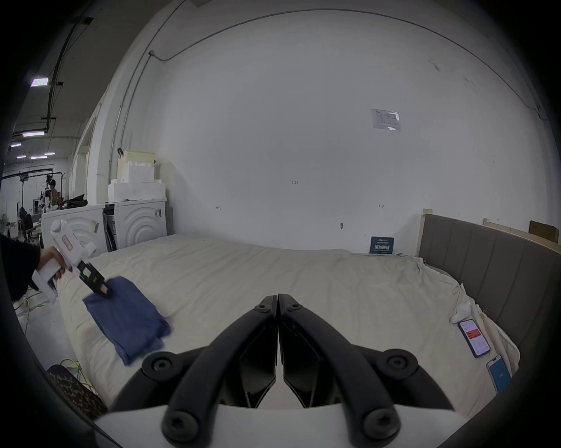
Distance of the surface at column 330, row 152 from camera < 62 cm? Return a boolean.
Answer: false
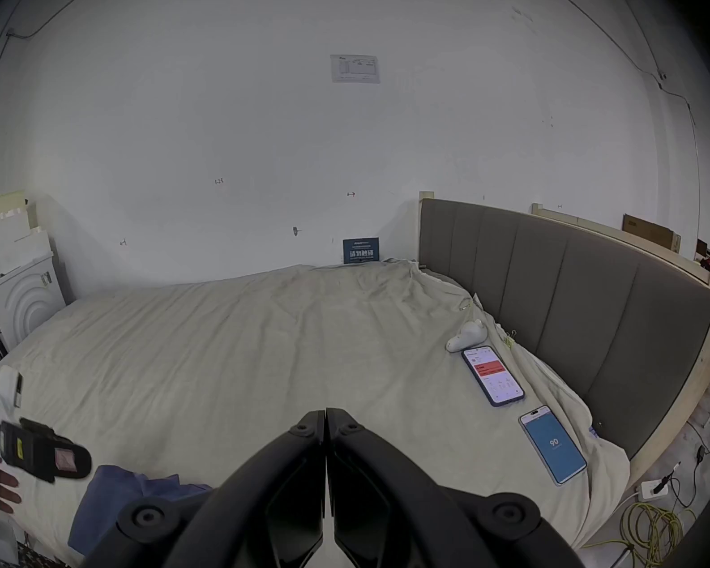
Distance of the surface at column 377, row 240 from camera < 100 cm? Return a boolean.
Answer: false
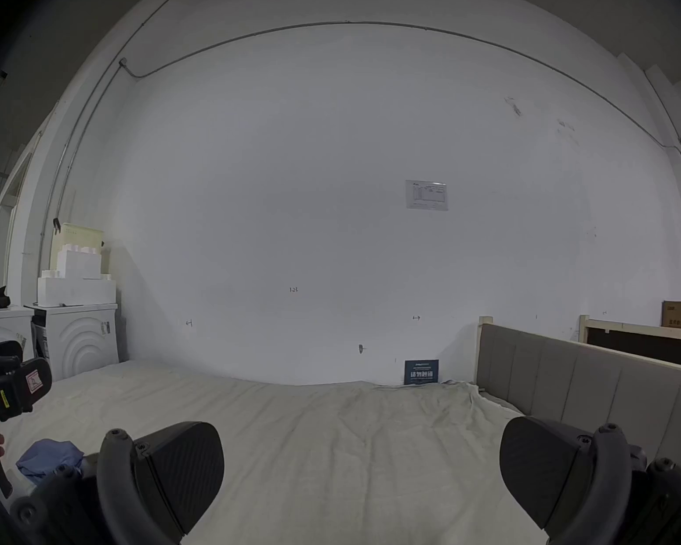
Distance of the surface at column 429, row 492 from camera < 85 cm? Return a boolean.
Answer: true
